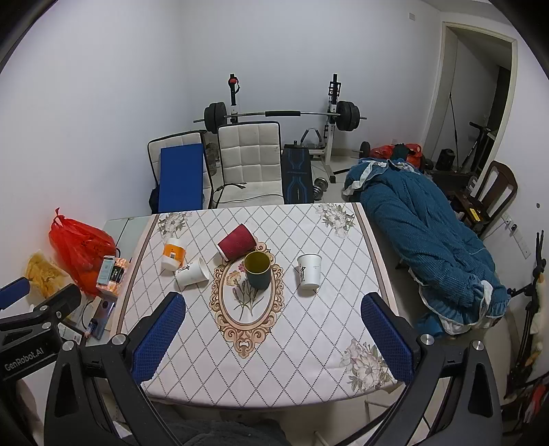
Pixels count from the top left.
Input: Order the spot at pixel (102,246) and the spot at pixel (103,314) by distance to the camera: which is closest?
Output: spot at pixel (103,314)
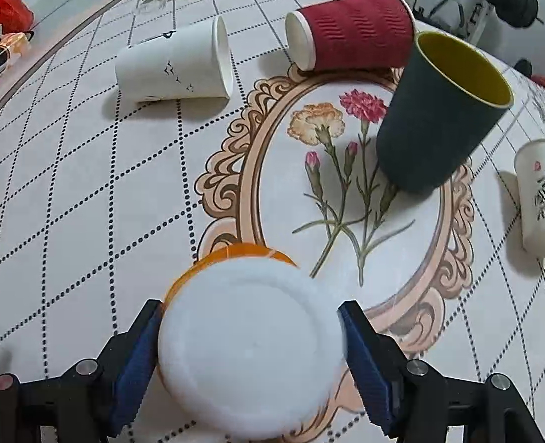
Input: Order the spot at pixel (353,175) and the spot at pixel (366,80) by distance to the camera: which is closest?
Output: spot at pixel (353,175)
